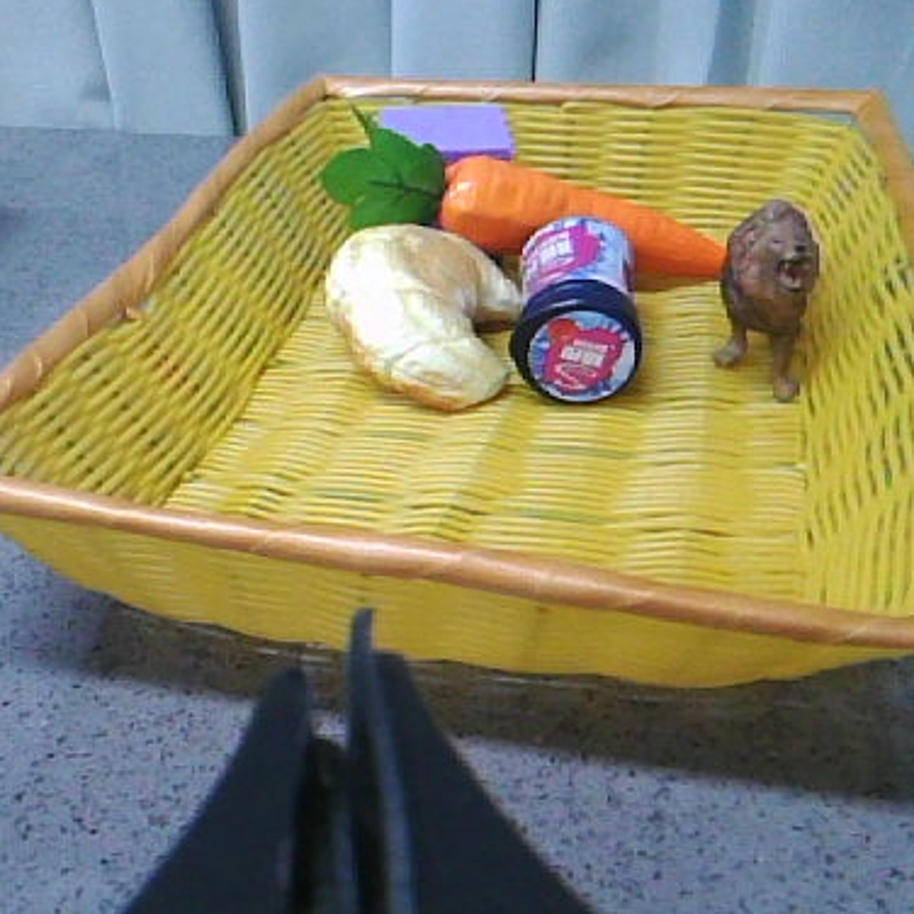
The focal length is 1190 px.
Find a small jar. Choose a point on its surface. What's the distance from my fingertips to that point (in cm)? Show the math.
Where the fingertips would meet: at (349, 754), depth ~ 11.7 cm
Small jar: at (577, 343), depth ~ 45.5 cm
Ahead = object depth - fingertip depth = 45.5 - 11.7 = 33.8 cm
Right of the fingertips ~ 9.5 cm
Down from the fingertips ~ -6.3 cm
Straight-line distance = sqrt(ahead**2 + right**2 + down**2) = sqrt(33.8**2 + 9.5**2 + (-6.3)**2) = 35.7 cm
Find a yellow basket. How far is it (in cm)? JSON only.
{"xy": [188, 448], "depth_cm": 44.5}
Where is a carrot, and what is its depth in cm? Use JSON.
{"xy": [497, 200], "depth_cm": 51.3}
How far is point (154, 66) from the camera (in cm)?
77.5
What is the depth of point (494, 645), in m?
0.323
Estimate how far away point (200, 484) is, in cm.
43.1
